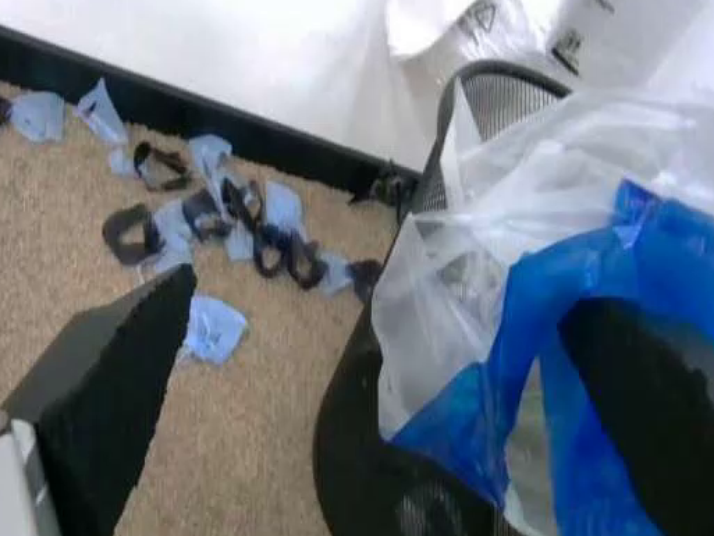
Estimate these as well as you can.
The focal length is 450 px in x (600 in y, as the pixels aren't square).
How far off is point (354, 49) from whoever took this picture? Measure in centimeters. Around 51.6 cm.
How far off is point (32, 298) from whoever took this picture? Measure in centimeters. Around 38.2 cm.
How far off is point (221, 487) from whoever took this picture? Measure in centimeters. Around 37.6 cm.
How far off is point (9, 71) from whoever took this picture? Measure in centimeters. Around 46.9 cm.
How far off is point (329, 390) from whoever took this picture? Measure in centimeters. Around 42.4 cm.
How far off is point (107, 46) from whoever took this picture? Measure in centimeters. Around 47.7 cm.
